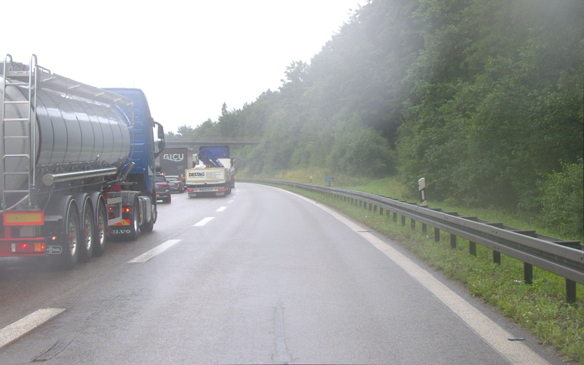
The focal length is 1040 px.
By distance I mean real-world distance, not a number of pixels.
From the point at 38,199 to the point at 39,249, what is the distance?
224 cm

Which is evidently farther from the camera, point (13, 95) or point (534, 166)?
point (534, 166)

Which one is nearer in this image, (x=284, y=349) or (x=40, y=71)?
(x=284, y=349)

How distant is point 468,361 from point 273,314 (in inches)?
122

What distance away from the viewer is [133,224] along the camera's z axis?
2261cm

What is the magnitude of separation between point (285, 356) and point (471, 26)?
141 ft

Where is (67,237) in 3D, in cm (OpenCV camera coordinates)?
(-313, 82, 1463)

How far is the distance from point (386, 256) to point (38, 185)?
6.33 metres

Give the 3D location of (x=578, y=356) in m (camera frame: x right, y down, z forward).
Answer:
(2.22, 1.36, 8.02)

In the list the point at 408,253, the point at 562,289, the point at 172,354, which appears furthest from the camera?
the point at 408,253

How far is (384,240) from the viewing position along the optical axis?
22.6 m

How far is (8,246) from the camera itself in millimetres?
14506

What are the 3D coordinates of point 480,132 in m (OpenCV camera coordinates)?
(7.58, -1.84, 41.51)

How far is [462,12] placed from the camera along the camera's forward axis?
2038 inches

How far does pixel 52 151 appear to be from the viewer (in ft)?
50.5

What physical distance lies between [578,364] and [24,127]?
9.08 meters

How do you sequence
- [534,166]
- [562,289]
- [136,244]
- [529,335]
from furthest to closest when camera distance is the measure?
[534,166] > [136,244] > [562,289] > [529,335]

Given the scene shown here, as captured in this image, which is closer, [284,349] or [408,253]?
[284,349]

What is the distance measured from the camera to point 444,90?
166 feet

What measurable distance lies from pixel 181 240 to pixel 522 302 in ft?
41.4

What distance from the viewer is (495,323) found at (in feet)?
33.5

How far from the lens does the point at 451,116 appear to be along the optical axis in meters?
47.1

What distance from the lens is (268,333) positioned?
973cm
